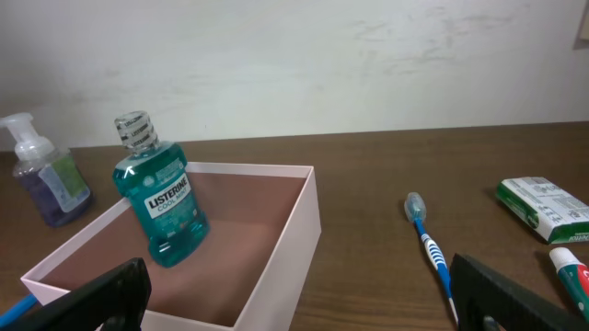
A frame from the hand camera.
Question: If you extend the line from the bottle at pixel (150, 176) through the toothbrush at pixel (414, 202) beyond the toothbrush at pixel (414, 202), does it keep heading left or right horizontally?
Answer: Right

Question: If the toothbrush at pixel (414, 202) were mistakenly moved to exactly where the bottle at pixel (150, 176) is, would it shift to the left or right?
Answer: Left

